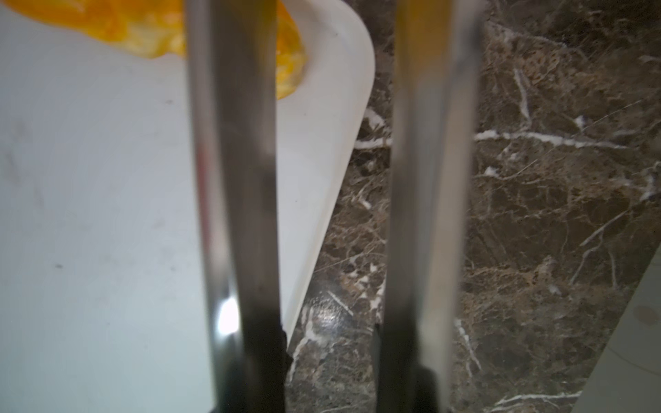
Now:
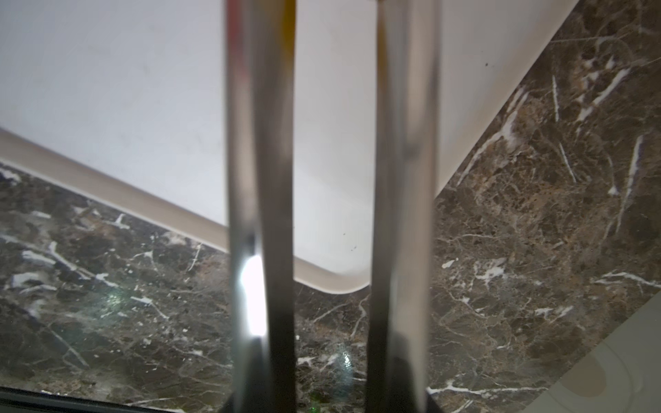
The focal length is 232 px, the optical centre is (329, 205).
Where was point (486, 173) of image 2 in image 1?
[311, 366]
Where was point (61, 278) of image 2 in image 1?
out of view
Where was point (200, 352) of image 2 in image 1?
out of view
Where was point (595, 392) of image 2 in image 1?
out of view
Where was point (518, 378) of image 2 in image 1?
out of view
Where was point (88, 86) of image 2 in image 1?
out of view
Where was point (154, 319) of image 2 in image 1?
out of view
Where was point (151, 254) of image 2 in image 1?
out of view
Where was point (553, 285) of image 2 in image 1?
out of view
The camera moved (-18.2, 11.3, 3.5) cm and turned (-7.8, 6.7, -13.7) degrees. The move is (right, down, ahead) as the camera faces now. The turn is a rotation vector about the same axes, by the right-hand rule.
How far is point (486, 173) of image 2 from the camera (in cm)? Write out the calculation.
Match in image 1: (311, 366)
Lens distortion: small, but non-square pixels can throw off triangulation
Estimated depth ≈ 17.2 cm
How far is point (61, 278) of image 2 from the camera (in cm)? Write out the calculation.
Match in image 1: out of view, so can't triangulate
Estimated depth ≈ 16.4 cm
